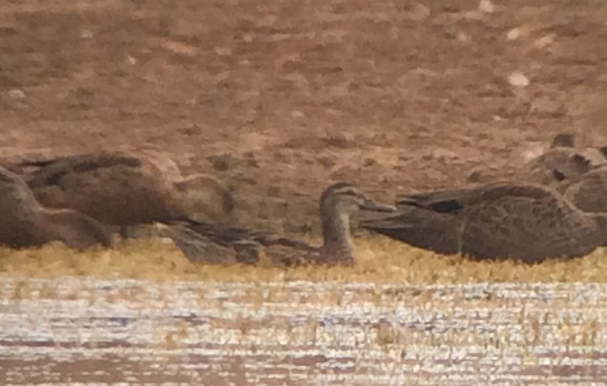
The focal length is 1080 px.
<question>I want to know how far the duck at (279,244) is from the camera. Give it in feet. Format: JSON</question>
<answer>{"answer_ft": 5.4}</answer>
